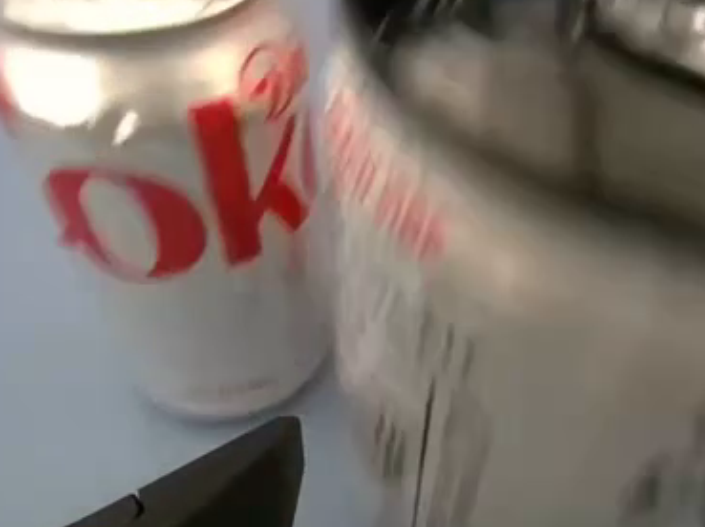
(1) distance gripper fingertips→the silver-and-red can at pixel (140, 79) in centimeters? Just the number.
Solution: 9.2
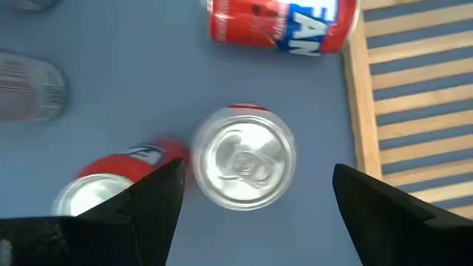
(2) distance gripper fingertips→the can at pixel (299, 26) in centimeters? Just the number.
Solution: 10.5
